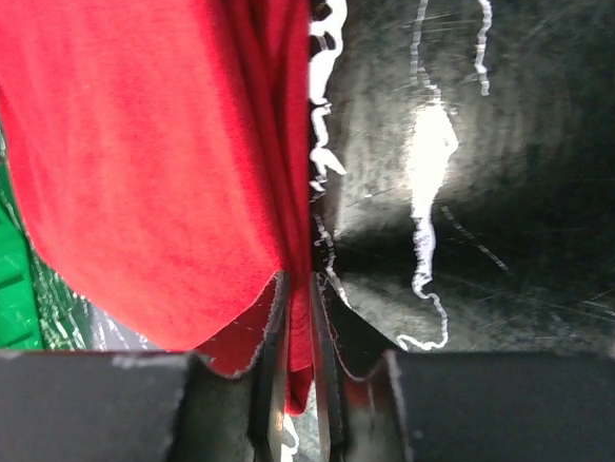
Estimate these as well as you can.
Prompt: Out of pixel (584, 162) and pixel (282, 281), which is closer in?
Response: pixel (584, 162)

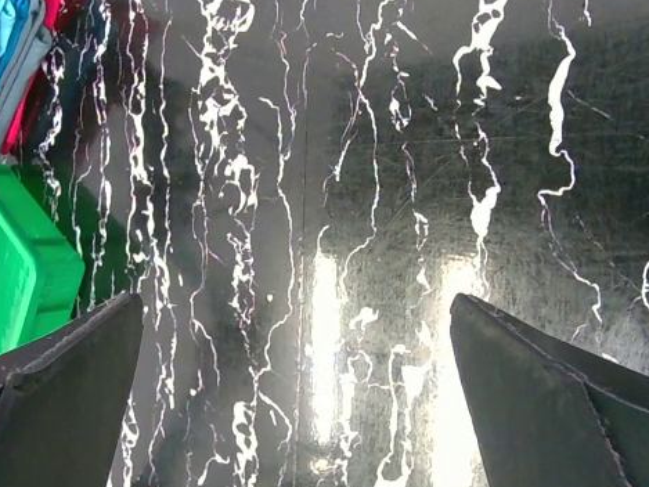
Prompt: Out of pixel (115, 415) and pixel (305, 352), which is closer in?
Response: pixel (115, 415)

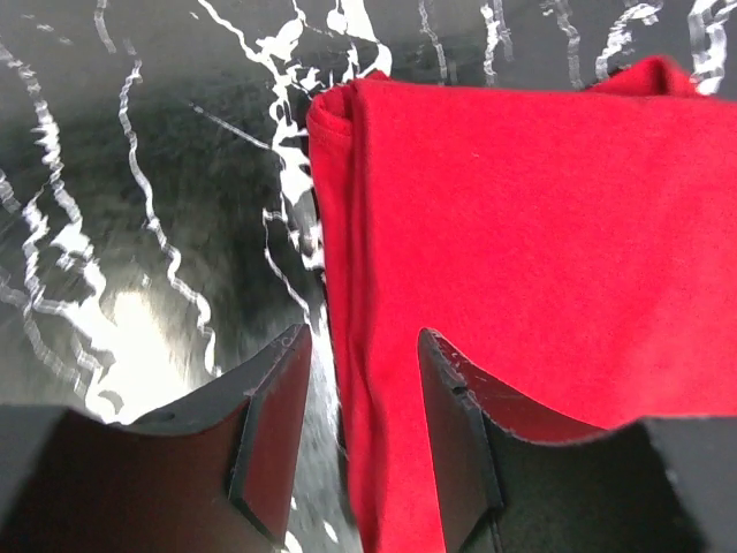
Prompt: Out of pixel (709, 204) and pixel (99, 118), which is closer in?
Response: pixel (99, 118)

